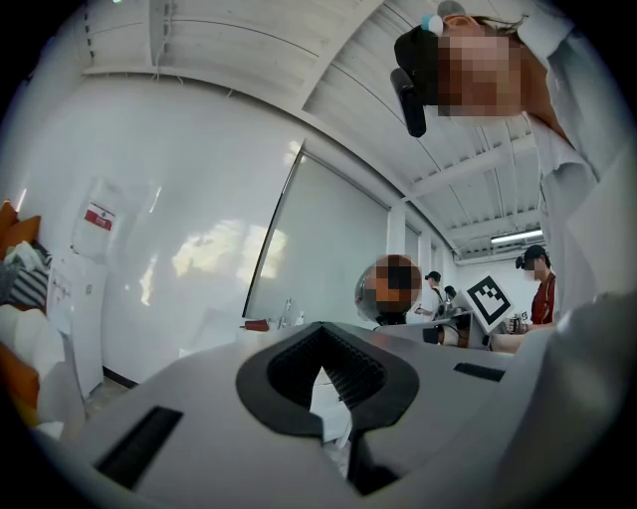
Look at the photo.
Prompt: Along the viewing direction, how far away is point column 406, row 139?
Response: It's about 152.0 cm away.

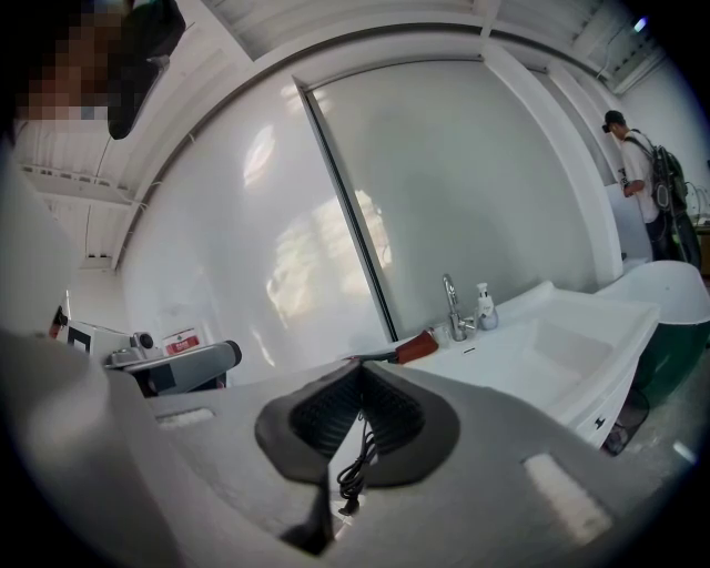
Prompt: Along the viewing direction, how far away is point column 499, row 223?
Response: It's about 65.3 cm away.

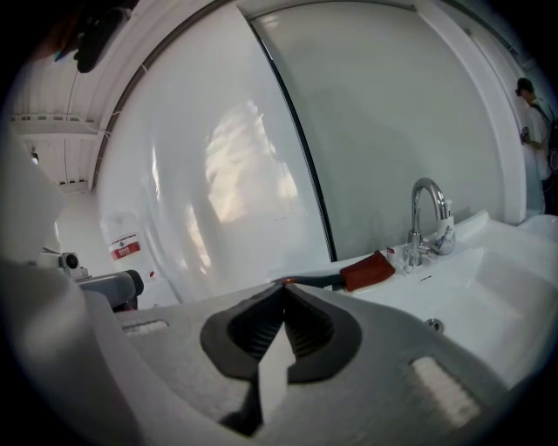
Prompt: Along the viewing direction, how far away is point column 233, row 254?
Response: It's about 51.3 cm away.

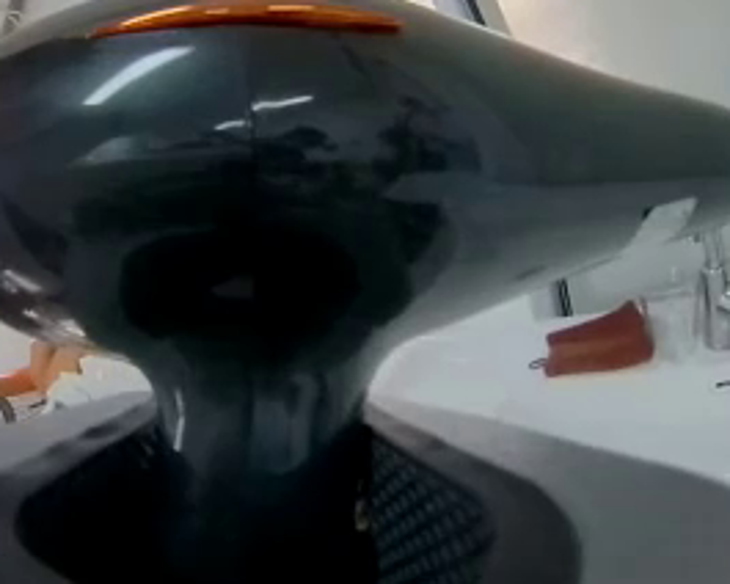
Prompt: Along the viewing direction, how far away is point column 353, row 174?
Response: It's about 6.3 cm away.

